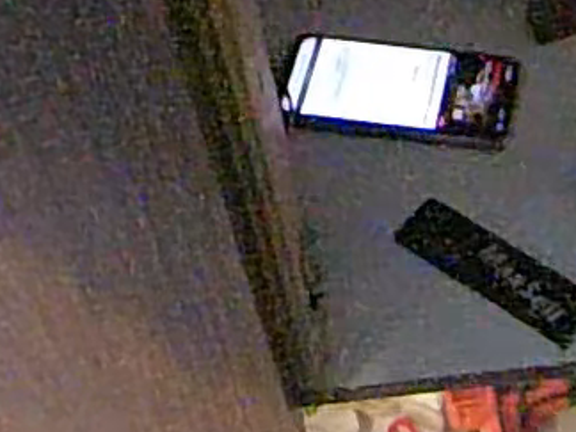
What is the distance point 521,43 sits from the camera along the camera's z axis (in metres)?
0.729

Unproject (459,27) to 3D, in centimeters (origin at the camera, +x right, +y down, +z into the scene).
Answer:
(12.3, -13.6, 75.4)

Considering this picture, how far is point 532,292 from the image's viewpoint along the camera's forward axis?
63.5 cm

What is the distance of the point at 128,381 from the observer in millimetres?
1231

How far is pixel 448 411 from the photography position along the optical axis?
120.1 cm

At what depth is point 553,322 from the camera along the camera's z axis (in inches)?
24.49

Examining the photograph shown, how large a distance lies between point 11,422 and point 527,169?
2.416 ft

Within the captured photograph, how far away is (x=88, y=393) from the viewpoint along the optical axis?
4.057ft

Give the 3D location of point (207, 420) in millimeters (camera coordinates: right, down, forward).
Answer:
(-93, 237, 1236)

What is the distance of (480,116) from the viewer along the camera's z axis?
2.296 feet

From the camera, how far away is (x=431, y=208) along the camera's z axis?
676 mm

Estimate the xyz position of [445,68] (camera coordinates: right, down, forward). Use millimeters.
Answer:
(110, -104, 735)

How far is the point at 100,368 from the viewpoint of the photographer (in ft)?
4.039

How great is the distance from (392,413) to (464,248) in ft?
2.033

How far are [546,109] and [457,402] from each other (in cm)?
54.4
